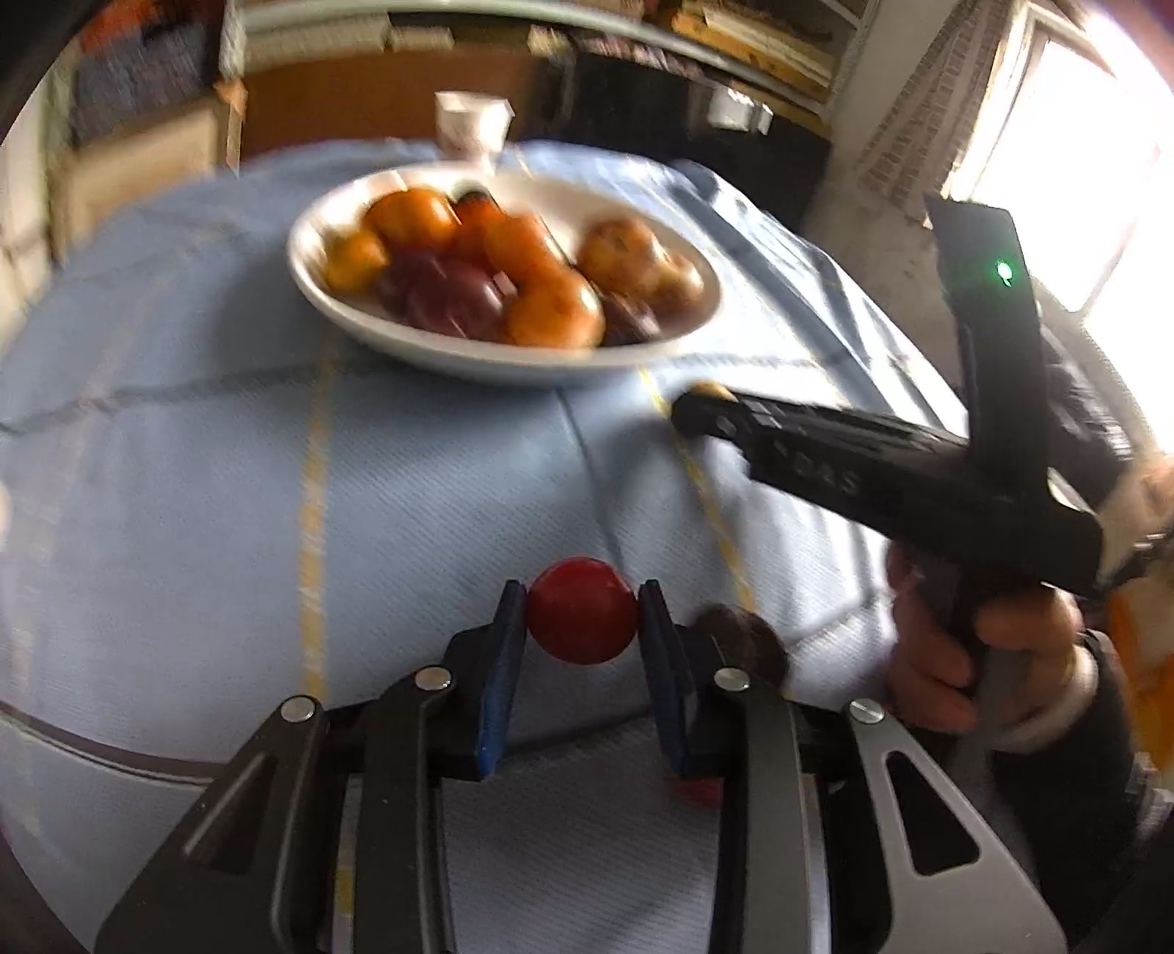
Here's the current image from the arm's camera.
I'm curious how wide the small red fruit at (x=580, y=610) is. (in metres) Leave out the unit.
0.030

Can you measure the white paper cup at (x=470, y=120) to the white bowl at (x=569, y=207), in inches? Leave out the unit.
6.0

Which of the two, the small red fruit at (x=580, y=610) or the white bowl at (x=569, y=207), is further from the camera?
white bowl

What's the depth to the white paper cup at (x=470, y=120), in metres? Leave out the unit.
0.311

